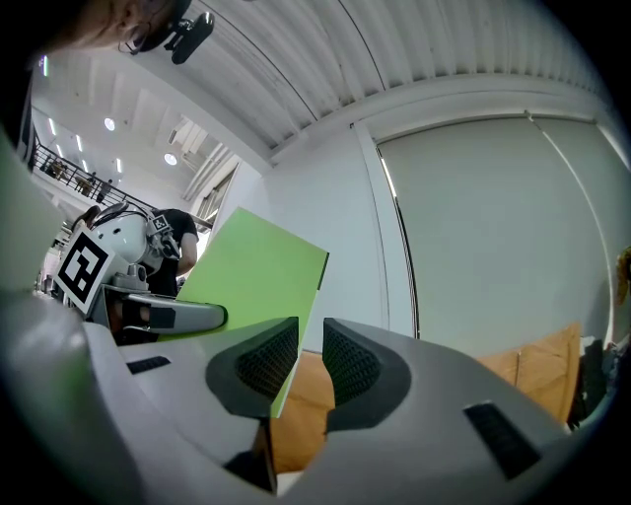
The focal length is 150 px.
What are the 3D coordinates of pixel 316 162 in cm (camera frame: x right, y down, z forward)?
(1.9, -73.0, 116.8)

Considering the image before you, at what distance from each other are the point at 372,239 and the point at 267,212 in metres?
0.957

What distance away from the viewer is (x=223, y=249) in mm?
175

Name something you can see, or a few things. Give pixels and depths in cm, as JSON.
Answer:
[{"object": "green cover", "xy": [250, 281], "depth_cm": 17.2}]

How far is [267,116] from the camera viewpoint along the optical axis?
1.171 m

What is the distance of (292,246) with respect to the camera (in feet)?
0.713

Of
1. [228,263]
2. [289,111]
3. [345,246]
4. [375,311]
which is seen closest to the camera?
[228,263]

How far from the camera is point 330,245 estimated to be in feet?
2.720

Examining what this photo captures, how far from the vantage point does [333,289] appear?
73.0 centimetres

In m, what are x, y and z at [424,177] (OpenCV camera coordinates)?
(0.713, -0.461, 0.787)

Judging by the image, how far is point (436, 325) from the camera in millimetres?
526

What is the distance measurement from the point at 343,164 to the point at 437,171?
25.49 inches

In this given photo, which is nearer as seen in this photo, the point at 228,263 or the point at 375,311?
the point at 228,263

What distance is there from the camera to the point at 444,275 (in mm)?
585

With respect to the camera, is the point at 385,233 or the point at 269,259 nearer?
the point at 269,259

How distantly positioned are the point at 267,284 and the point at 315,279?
7.0cm

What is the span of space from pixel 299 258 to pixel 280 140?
175.1cm

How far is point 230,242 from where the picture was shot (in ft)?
0.594
